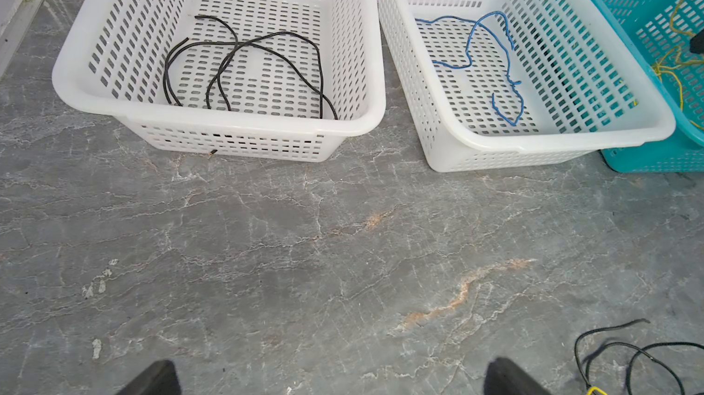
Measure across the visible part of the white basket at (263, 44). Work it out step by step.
Actual span ~ 26.9 cm
Edges: (63, 44), (380, 44)
Apparent span = 380 - 63 = 317 px
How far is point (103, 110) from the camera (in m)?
0.232
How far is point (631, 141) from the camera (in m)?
0.300
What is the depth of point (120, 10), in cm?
30.1
